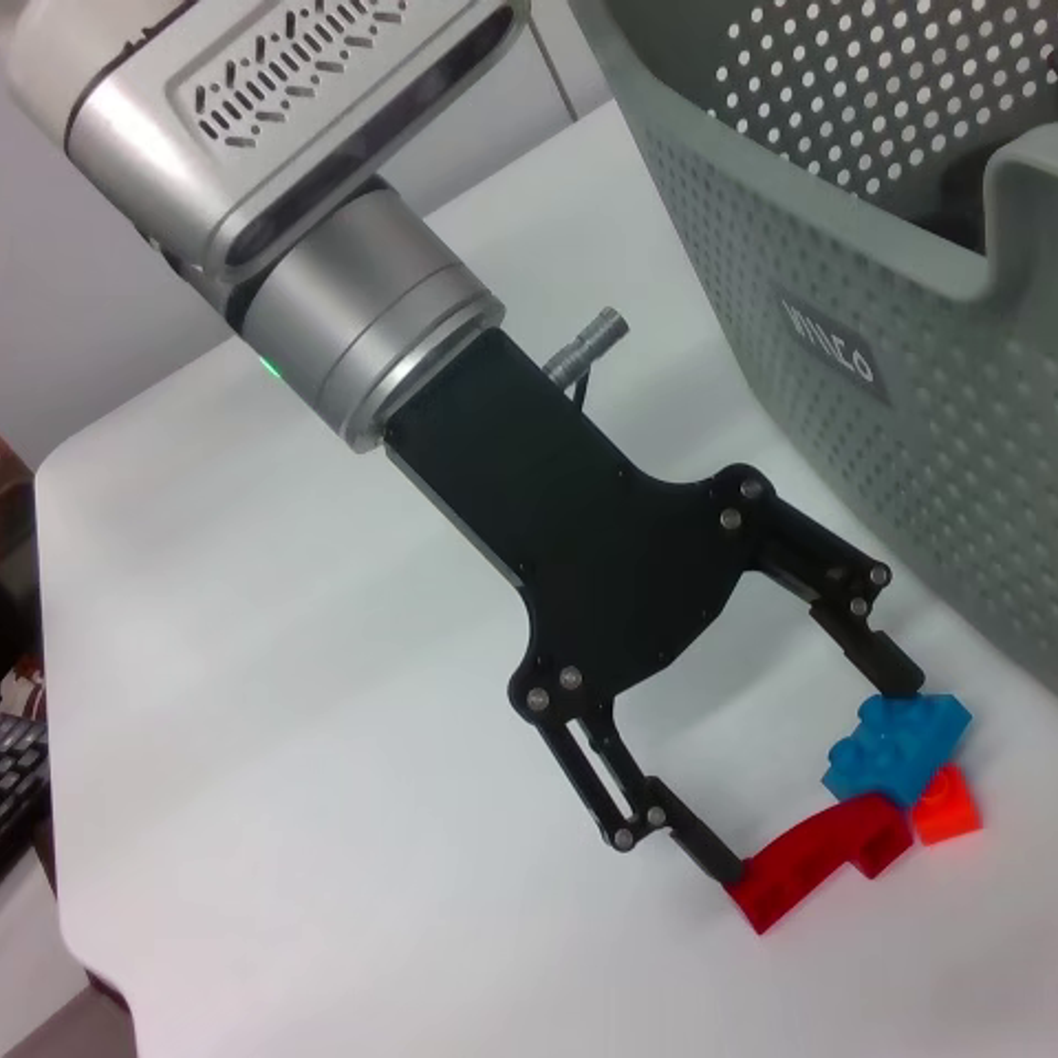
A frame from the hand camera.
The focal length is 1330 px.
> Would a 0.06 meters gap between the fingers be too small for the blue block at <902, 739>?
no
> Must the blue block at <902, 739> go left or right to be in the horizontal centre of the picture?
left
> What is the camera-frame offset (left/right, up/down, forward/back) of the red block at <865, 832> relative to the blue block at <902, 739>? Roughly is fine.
left: 0.01 meters, then down: 0.02 meters, then back: 0.01 meters
